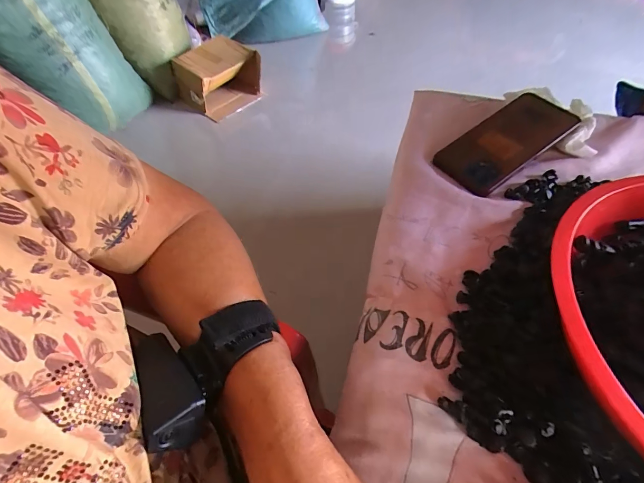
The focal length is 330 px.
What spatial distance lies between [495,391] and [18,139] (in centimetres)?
32.0

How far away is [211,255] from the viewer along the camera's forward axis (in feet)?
0.82

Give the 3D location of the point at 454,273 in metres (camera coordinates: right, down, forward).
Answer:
(0.120, 0.029, 0.297)

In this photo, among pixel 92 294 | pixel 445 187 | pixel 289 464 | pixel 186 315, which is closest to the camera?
pixel 289 464

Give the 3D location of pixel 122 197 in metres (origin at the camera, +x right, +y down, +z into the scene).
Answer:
(-0.125, -0.028, 0.206)

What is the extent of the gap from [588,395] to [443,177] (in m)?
0.22

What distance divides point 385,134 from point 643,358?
115.8cm

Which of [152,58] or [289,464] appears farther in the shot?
[152,58]

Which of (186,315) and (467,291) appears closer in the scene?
(186,315)

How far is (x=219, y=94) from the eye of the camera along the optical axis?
1.06m

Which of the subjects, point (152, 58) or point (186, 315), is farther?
point (152, 58)

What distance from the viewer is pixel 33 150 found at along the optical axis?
16.6 centimetres

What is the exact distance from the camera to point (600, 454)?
7.97 inches

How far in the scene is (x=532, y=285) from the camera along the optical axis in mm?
266

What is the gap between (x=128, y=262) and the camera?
0.25 meters

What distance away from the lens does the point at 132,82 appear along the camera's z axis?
3.437 ft

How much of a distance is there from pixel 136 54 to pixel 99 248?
115.1 cm

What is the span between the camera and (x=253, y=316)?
216 mm

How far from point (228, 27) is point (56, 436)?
4.010 ft

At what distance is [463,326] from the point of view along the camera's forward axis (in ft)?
0.88

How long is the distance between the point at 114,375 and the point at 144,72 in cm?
120.7

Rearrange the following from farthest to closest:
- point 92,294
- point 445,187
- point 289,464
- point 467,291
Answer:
point 445,187 → point 467,291 → point 92,294 → point 289,464

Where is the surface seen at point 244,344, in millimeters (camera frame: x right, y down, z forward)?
(-48, 64, 204)
